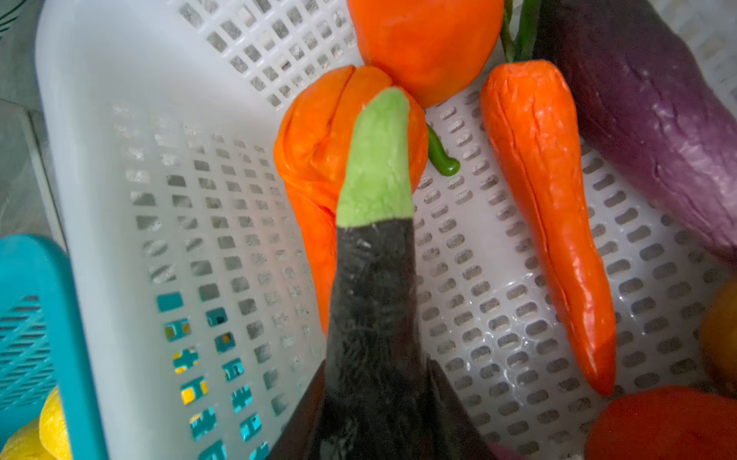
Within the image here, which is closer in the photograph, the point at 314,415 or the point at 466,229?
the point at 314,415

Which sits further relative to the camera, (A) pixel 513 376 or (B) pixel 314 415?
(A) pixel 513 376

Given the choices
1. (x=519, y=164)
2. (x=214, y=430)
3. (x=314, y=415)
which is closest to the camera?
(x=314, y=415)

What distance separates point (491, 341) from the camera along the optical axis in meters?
0.137

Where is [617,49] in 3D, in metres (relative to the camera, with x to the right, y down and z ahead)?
(0.093, -0.065, 0.101)

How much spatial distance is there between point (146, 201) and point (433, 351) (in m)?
0.152

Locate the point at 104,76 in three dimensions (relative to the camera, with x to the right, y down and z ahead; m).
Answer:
(-0.122, -0.062, 0.115)

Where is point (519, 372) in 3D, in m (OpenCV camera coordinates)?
(0.072, 0.070, 0.133)

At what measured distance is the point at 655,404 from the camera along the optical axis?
0.103 metres

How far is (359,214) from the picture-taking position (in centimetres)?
7.1

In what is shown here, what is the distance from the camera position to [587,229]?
0.353 feet

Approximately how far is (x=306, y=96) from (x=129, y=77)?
0.297 ft

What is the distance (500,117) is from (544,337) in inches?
4.08

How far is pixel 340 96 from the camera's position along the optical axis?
102mm

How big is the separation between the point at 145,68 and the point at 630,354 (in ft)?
0.875

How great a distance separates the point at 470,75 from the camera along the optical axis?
0.120 m

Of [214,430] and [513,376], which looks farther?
[513,376]

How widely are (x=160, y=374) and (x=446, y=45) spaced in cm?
15.2

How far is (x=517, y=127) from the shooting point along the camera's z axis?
0.107 m

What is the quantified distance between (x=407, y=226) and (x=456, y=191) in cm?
8.5

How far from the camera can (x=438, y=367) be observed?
83mm

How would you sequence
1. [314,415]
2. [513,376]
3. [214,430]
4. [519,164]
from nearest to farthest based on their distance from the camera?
[314,415] → [214,430] → [519,164] → [513,376]

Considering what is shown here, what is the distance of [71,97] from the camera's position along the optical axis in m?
0.105
